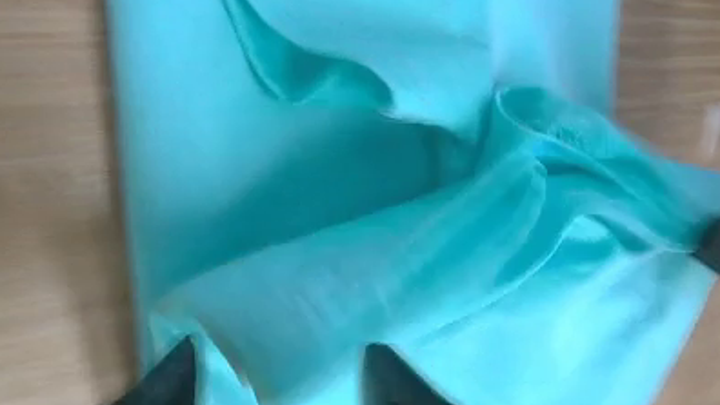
Prompt: Would the hand remain short of the cloth at [346, 9] following a 7.9 in forward move along its axis? Answer yes or no.
Response: no

Prompt: The cloth at [346, 9] — left of the gripper or not? Answer yes or no.
Response: no

